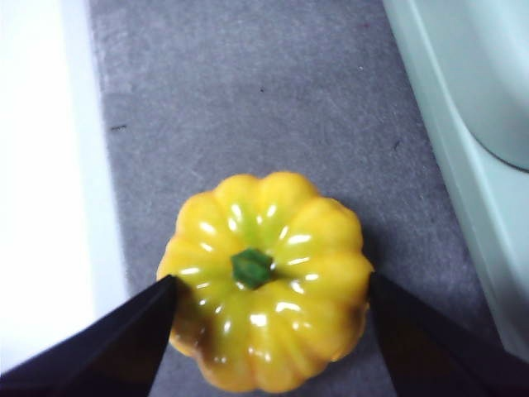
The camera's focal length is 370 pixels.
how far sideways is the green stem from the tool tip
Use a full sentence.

To line the gripper up with the green stem, it needs to move 0.007 meters to the left.

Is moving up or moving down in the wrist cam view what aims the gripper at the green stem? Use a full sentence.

To line up on the green stem, the camera view shows the gripper should go up.

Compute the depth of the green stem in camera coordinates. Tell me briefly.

The depth of the green stem is 0.111 meters.

